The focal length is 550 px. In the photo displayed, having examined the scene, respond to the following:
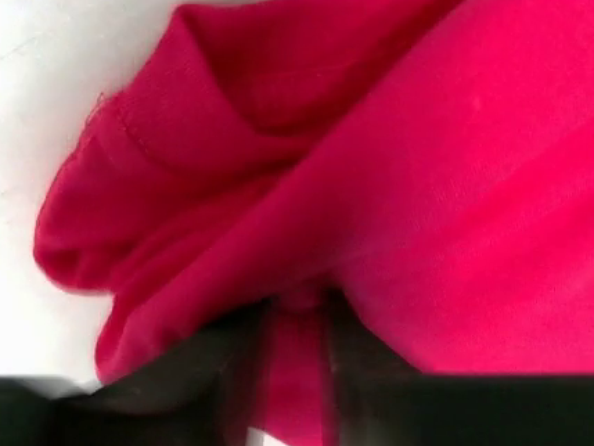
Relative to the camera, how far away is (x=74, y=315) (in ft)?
0.48

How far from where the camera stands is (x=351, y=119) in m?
0.11

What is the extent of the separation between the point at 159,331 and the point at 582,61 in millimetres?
105

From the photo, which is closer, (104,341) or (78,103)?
(78,103)

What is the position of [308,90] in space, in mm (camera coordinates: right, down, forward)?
(2, -27, 111)

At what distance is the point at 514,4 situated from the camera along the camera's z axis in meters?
0.10

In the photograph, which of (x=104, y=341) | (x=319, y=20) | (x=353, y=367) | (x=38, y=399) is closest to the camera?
(x=38, y=399)

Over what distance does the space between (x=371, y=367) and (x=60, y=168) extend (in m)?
0.08

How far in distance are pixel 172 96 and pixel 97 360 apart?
7.6 cm

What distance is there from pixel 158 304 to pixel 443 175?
6.8 cm

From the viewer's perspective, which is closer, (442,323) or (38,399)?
(38,399)

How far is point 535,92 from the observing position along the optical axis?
0.365 ft

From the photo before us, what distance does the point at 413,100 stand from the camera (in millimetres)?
110

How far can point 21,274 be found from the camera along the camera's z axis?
13.6 centimetres

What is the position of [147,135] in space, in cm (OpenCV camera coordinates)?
(-2.9, -1.7, 10.8)

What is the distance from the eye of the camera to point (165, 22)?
106 millimetres

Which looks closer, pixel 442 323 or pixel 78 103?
pixel 78 103

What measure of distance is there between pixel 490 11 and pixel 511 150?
30 mm

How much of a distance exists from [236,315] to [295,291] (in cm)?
1.6

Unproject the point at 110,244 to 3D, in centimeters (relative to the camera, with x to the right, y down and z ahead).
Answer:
(-4.2, 0.5, 12.3)

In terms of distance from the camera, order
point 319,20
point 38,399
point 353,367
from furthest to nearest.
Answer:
point 319,20 → point 353,367 → point 38,399

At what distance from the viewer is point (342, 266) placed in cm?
12.5

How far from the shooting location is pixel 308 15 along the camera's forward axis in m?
0.11
